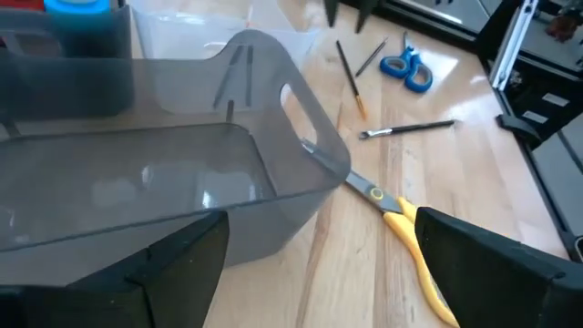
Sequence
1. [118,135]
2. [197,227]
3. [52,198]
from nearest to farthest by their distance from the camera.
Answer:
[197,227] < [52,198] < [118,135]

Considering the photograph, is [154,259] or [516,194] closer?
[154,259]

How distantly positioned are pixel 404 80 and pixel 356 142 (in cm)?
17.4

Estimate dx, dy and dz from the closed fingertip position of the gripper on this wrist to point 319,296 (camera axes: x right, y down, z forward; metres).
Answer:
(0.006, 0.062, 0.077)

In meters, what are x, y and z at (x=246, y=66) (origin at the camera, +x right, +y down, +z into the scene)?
(-0.037, -0.078, 0.227)

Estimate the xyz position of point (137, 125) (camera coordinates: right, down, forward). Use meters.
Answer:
(-0.126, -0.035, 0.236)

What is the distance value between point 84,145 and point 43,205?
0.052 meters

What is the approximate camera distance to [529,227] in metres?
0.279

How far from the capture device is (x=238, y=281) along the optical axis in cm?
17.9

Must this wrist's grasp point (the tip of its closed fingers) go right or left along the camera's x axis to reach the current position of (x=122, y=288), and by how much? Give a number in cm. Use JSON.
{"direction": "left", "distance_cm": 4.2}

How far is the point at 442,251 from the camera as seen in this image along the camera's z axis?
0.090m

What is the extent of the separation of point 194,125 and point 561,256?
1.142 feet

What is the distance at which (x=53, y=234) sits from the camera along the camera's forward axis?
0.554 feet

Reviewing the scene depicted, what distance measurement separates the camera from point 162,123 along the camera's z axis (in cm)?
24.5

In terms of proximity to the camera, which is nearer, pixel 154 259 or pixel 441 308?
pixel 154 259

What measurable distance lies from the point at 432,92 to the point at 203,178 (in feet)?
1.111

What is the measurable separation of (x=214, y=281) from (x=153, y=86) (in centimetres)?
17.6

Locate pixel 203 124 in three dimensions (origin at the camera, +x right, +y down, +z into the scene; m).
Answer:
(-0.078, -0.038, 0.256)

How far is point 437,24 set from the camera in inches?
21.77

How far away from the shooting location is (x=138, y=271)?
0.063m

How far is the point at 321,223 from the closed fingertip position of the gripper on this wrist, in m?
0.115

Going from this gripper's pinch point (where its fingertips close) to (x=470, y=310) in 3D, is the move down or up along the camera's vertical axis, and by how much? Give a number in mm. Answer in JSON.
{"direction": "down", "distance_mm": 19}

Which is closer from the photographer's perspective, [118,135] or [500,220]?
[118,135]

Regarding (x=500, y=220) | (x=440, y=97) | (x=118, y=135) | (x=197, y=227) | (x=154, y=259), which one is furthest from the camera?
(x=440, y=97)

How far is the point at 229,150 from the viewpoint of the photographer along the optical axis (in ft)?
0.801

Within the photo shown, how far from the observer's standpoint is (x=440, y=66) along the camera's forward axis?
47.4 centimetres

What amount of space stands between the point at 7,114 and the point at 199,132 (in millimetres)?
125
